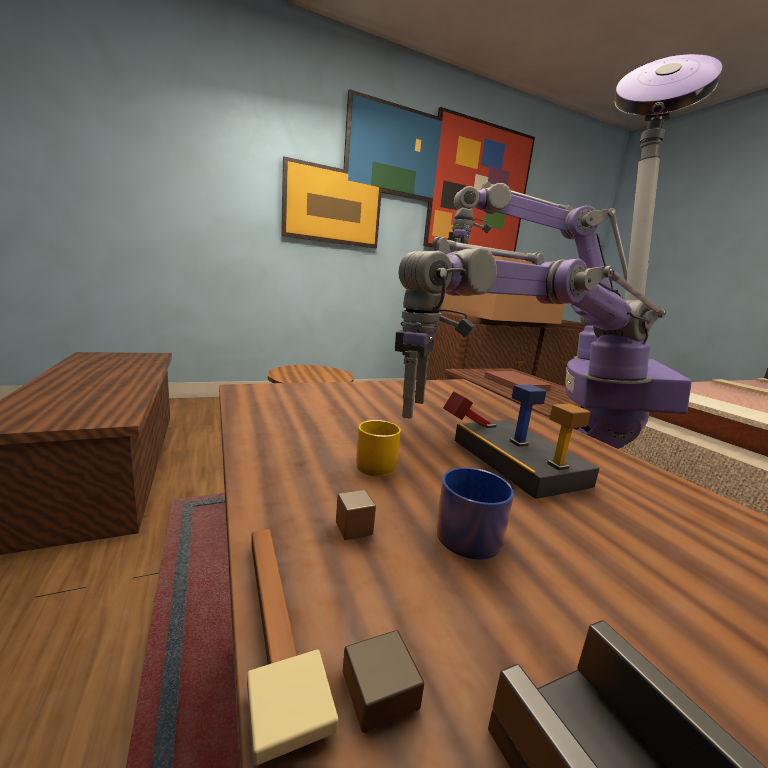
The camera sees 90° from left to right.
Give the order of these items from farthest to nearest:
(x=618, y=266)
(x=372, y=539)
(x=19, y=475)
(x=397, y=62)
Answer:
(x=618, y=266)
(x=397, y=62)
(x=19, y=475)
(x=372, y=539)

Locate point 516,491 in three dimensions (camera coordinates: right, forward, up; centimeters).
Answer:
(18.8, 53.9, -15.3)

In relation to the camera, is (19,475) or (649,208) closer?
(649,208)

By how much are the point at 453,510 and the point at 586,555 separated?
0.537 feet

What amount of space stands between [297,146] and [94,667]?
318.2 centimetres

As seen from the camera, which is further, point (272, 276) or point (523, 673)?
point (272, 276)

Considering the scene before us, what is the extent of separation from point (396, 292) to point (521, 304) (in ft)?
3.867

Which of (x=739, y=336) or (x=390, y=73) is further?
(x=739, y=336)

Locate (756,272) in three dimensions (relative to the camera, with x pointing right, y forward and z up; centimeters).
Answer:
(311.7, 317.6, 93.3)

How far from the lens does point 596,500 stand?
0.535m

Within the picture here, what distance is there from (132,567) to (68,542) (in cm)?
30.3

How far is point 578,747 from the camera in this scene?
0.194 meters

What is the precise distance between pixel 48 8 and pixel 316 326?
2428 millimetres

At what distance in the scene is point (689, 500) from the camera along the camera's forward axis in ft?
1.838

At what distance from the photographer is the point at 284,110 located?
9.169 ft

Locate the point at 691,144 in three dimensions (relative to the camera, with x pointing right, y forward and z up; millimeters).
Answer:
(2903, 3582, 2261)

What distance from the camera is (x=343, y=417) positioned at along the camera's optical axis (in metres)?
0.761

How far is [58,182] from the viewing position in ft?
7.930

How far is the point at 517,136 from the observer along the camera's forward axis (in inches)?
138.95

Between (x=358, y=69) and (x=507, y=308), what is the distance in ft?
7.101

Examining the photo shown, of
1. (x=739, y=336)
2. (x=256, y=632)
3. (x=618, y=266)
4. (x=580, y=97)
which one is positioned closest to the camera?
(x=256, y=632)

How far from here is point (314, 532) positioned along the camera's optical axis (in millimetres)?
413

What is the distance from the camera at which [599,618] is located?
1.103 feet
